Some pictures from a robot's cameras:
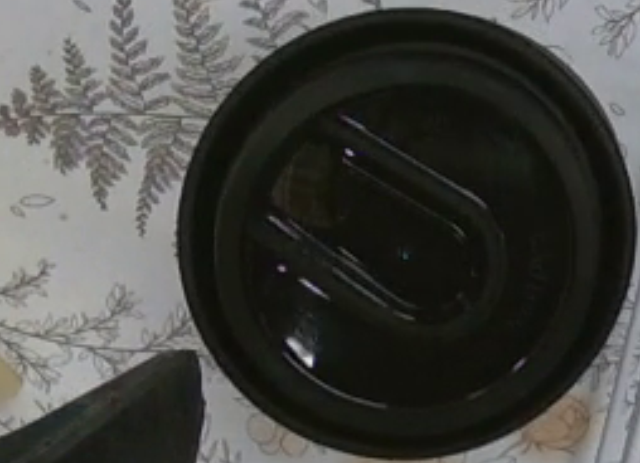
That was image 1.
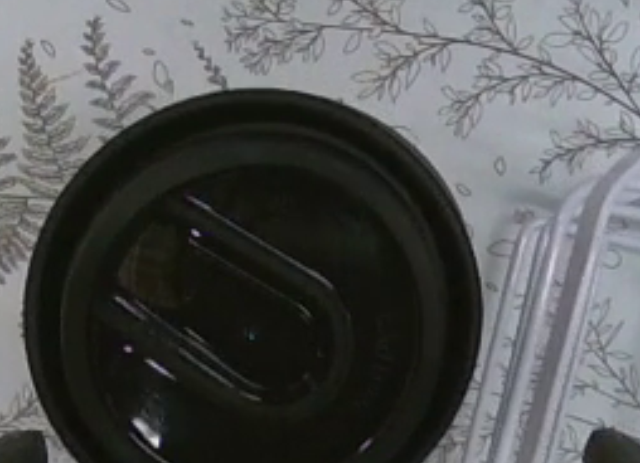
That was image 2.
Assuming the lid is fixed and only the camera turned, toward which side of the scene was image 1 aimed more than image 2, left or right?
Left.

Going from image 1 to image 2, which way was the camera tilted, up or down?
Up.

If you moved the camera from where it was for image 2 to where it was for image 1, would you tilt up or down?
Down.

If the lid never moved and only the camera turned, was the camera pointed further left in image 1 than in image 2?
Yes.

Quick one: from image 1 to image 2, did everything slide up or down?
Down.

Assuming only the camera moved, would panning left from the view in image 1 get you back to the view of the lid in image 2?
No.

